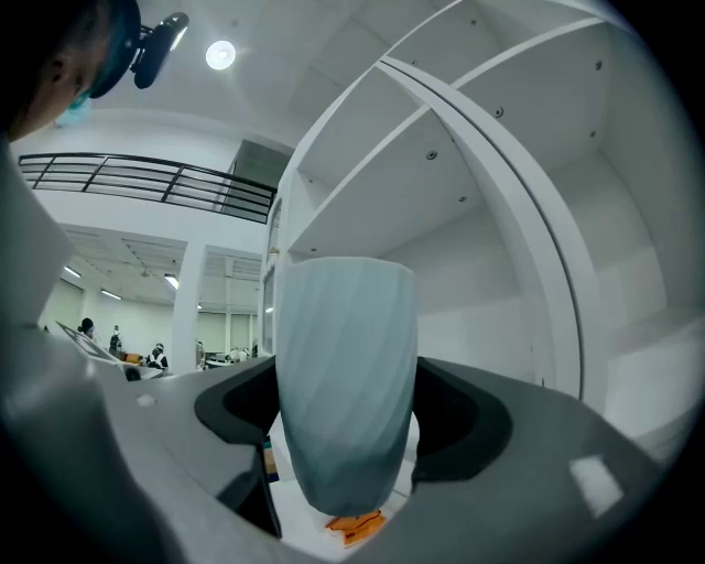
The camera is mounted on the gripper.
The distance of point (x=231, y=321) from the cup @ (x=344, y=375) is about 6596 millimetres.
Of point (x=464, y=334) and point (x=409, y=343), the one sitting further away is point (x=464, y=334).
The distance from the camera to point (x=232, y=282) is 2733 millimetres.
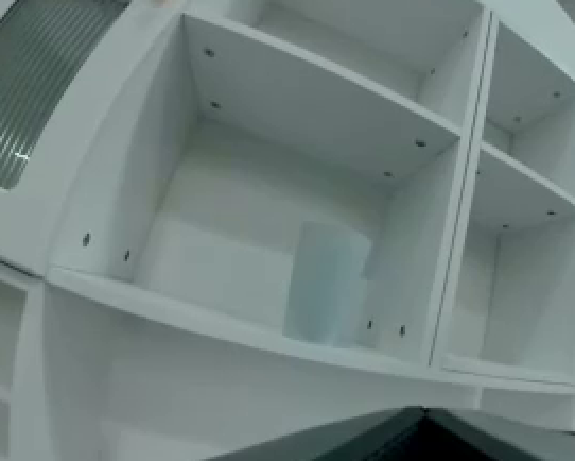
The distance of the cup @ (x=327, y=283) from point (x=516, y=232) is about 482 millimetres.
Of the cup @ (x=327, y=283) and point (x=552, y=188), the one sitting further away is point (x=552, y=188).
The distance from the camera to the shelf @ (x=219, y=323) is 301 millimetres.
